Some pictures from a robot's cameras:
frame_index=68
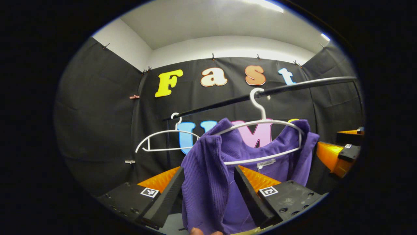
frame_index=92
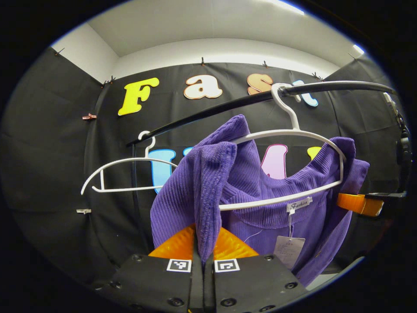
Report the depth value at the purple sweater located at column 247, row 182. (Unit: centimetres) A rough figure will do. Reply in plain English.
The estimated depth of the purple sweater located at column 247, row 182 from the camera is 17 centimeters.
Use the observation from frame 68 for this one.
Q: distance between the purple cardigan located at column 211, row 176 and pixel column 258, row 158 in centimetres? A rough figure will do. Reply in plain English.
The actual distance between the purple cardigan located at column 211, row 176 and pixel column 258, row 158 is close to 15 centimeters.
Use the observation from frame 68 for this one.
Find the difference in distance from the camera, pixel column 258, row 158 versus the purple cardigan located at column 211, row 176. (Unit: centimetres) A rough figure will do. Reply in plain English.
Seen from the camera, pixel column 258, row 158 lies further off than the purple cardigan located at column 211, row 176 by about 7 centimeters.
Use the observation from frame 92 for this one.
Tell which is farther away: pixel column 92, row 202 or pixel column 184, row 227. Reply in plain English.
Out of pixel column 92, row 202 and pixel column 184, row 227, the one further from the camera is pixel column 92, row 202.
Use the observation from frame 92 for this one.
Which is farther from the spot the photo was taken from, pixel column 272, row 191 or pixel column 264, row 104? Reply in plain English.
When pixel column 272, row 191 and pixel column 264, row 104 are compared by camera distance, the farther is pixel column 264, row 104.
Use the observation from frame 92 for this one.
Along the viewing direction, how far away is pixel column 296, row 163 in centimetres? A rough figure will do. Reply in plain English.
From where the picture was taken, pixel column 296, row 163 is about 71 centimeters away.
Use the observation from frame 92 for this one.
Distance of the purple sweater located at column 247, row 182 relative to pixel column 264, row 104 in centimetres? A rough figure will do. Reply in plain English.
Straight-line distance, pixel column 264, row 104 to the purple sweater located at column 247, row 182: 79 centimeters.
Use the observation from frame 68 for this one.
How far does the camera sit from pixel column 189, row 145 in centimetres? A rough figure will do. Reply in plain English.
From where the picture was taken, pixel column 189, row 145 is about 79 centimeters away.
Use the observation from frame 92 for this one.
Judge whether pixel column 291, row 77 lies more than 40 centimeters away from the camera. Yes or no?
Yes
